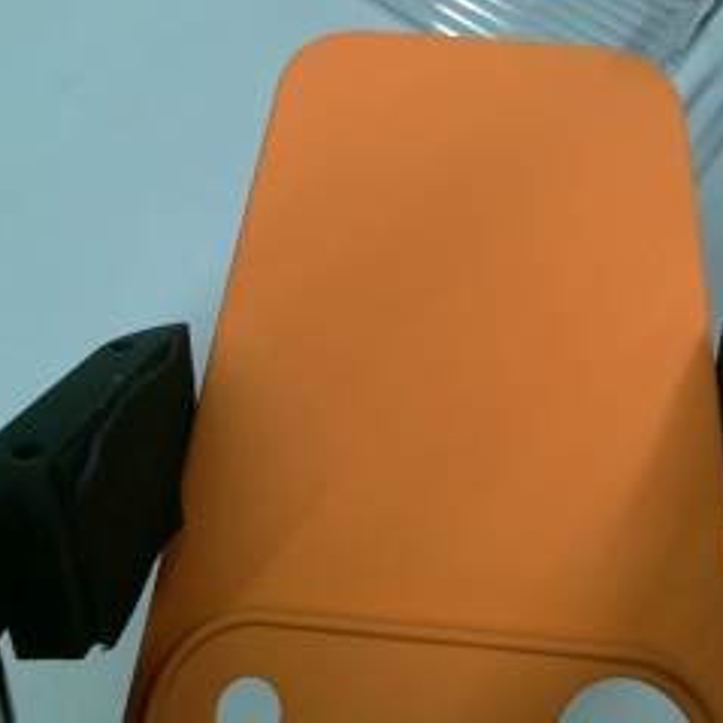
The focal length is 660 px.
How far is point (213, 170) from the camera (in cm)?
26.9
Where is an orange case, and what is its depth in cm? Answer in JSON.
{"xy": [449, 555], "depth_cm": 7.9}
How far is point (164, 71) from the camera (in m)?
0.29
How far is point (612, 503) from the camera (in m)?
0.08
